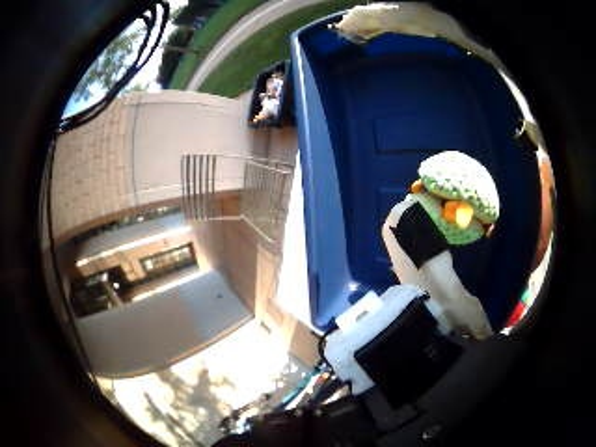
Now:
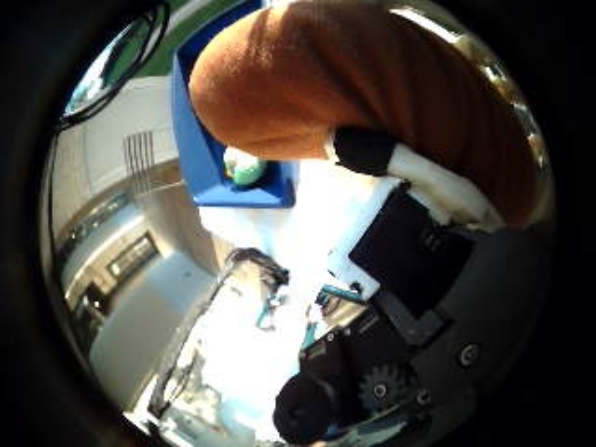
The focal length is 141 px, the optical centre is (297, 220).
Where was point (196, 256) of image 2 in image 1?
[234, 281]
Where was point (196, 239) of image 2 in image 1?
[239, 267]
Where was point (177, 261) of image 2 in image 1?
[213, 280]
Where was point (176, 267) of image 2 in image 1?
[209, 284]
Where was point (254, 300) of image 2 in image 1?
[281, 343]
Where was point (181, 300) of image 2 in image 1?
[206, 319]
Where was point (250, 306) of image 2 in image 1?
[275, 346]
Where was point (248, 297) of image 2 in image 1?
[276, 337]
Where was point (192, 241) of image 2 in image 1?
[234, 267]
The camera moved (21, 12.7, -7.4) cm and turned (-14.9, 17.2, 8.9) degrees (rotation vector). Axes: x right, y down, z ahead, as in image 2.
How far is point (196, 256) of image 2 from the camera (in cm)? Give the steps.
Match in image 1: (234, 281)
Lens distortion: too large to triangulate
Estimated depth ≈ 287.2 cm
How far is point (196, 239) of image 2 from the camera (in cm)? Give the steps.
Match in image 1: (239, 267)
Lens distortion: too large to triangulate
Estimated depth ≈ 239.0 cm
